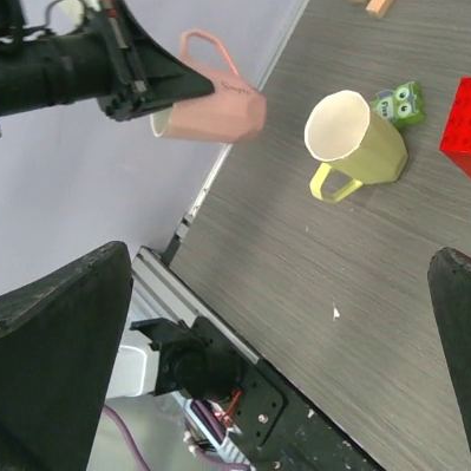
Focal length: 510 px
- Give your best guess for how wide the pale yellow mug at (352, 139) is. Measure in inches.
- Around 3.6 in, I'd say.
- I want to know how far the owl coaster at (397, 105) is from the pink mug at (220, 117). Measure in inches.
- About 8.7 in, straight-line.
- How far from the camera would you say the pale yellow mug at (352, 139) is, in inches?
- The pale yellow mug at (352, 139) sits about 22.5 in away.
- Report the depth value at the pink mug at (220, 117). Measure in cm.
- Its depth is about 54.4 cm.
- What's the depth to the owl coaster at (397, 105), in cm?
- 62.3 cm.
